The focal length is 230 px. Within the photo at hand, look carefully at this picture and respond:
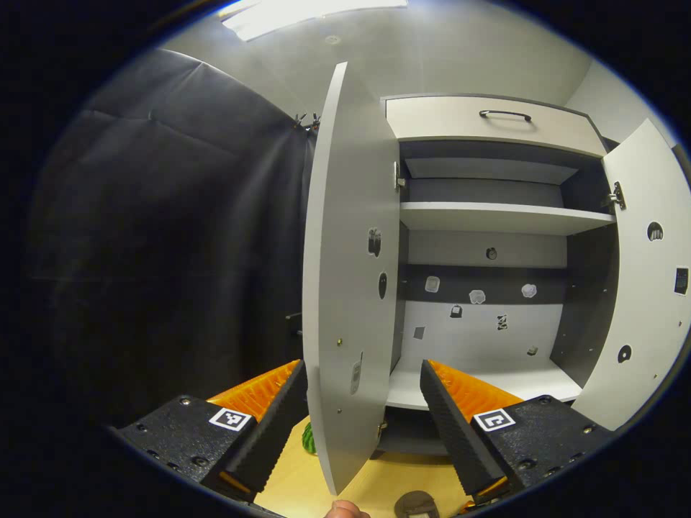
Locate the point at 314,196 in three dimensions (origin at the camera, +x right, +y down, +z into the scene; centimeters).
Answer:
(-2.6, -5.7, 17.8)

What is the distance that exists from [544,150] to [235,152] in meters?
0.809

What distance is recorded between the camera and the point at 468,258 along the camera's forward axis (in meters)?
0.576

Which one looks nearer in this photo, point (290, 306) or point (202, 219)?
point (202, 219)

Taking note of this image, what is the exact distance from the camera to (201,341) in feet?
1.605

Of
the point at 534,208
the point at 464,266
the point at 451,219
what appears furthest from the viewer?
the point at 464,266

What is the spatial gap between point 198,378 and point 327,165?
0.651m

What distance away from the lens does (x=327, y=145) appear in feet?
0.591

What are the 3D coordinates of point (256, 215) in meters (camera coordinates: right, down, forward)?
(-0.288, -0.159, 0.692)

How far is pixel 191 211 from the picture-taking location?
0.478 m

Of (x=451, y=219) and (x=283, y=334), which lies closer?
(x=451, y=219)

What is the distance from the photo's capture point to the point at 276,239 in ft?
2.539

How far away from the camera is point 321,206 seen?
17.5 cm

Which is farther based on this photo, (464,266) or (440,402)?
(464,266)

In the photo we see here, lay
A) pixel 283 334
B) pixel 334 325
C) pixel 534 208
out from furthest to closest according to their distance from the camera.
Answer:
pixel 283 334, pixel 534 208, pixel 334 325

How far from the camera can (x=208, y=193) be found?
52.0cm

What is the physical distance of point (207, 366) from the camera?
485 mm

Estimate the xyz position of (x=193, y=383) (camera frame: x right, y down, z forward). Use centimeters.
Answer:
(-42.0, 36.9, 43.1)

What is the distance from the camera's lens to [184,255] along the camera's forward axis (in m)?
0.470

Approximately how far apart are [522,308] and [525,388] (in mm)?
268

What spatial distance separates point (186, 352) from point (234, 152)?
2.116 ft

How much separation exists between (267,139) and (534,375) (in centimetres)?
120.1

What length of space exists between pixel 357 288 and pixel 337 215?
0.297ft
